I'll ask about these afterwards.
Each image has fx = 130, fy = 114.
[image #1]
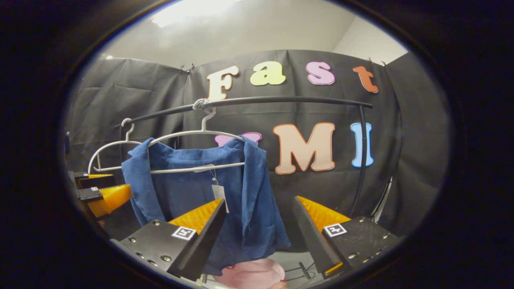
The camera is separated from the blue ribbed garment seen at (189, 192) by 10.7 in.
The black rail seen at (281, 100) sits 11.8 in from the camera.
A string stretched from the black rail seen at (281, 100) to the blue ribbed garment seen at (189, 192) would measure 13.9 in.
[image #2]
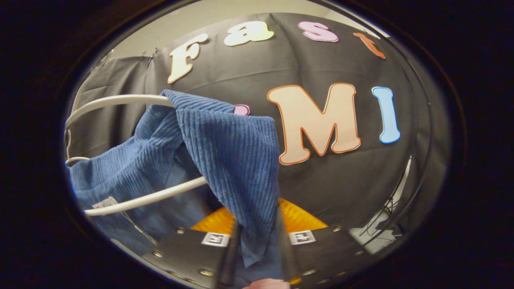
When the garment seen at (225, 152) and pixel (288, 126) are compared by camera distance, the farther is pixel (288, 126).
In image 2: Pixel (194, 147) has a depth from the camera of 3.3 in.
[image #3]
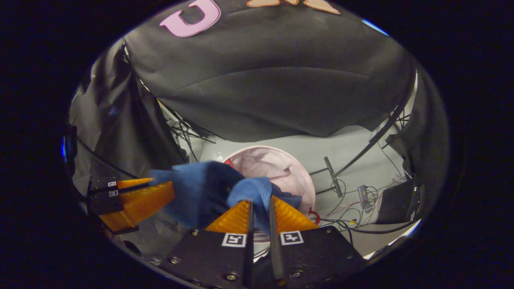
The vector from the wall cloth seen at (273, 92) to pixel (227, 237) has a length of 22.7 in.
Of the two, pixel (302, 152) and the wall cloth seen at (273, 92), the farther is pixel (302, 152).
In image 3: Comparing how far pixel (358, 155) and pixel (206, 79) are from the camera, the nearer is pixel (358, 155).
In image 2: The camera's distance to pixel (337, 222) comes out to 19.4 in.
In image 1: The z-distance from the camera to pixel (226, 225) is 13.9 in.
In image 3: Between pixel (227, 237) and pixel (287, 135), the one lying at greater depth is pixel (287, 135).
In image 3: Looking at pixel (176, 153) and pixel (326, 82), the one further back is pixel (176, 153).
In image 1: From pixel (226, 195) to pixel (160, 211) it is 8.2 in.
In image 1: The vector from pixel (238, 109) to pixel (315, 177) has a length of 26.1 in.
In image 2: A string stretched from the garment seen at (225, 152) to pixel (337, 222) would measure 30.0 in.
